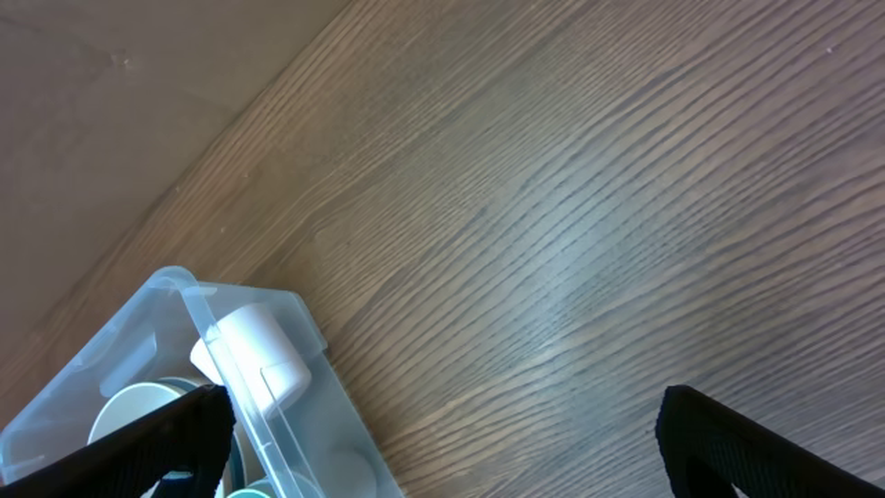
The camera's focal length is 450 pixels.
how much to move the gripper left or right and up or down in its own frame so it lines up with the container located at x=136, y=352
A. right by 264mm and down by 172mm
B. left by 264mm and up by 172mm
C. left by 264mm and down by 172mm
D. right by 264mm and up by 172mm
C. left by 264mm and down by 172mm
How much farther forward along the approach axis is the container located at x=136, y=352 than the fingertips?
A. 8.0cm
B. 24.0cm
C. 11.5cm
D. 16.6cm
B. 24.0cm
